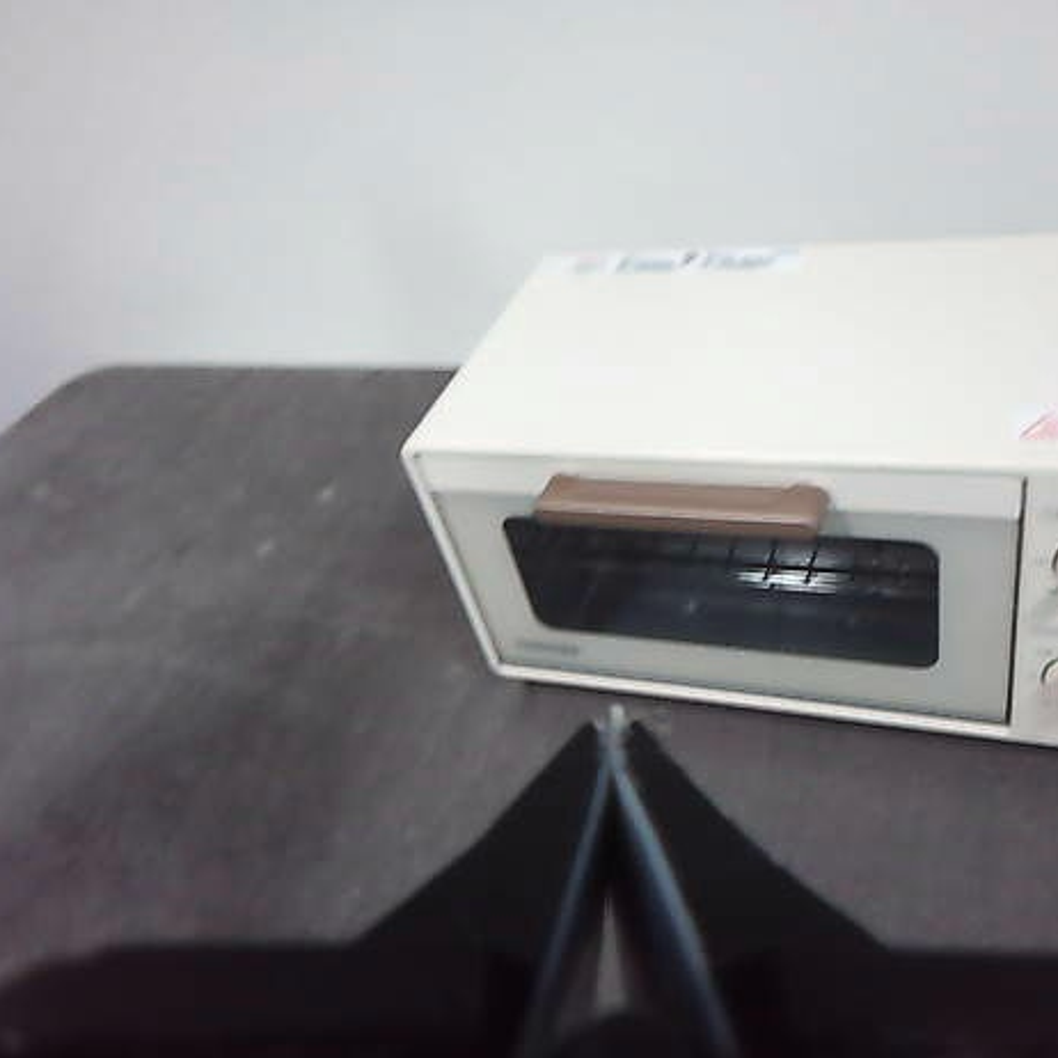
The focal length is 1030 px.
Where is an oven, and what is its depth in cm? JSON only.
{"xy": [827, 470], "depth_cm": 44.8}
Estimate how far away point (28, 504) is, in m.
0.926
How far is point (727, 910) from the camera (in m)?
0.085
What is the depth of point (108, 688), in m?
0.724
